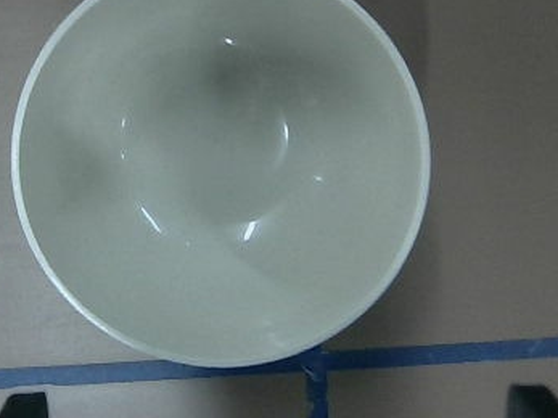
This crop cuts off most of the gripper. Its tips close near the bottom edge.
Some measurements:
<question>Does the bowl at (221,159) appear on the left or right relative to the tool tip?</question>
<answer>left</answer>
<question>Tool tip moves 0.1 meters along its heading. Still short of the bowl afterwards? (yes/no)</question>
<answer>Yes</answer>
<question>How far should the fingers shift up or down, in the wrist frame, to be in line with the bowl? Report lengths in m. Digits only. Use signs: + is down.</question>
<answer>-0.027</answer>
